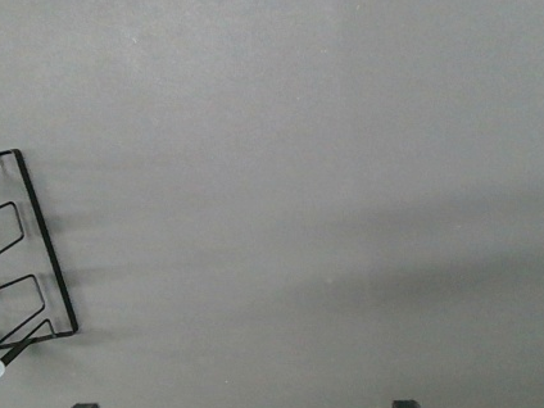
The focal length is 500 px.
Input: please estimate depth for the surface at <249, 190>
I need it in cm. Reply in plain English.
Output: Looks like 55.2 centimetres.
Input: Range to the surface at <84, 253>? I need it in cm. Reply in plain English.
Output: Close to 57.5 centimetres.
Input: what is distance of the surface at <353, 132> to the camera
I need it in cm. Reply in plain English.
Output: Close to 53.5 centimetres.
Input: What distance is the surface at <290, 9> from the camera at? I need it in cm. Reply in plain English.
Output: I'd estimate 51.4 centimetres.
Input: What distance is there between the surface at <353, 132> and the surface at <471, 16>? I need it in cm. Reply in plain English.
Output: 16.1 centimetres or so.
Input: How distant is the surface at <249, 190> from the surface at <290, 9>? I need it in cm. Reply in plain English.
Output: Straight line: 18.8 centimetres.
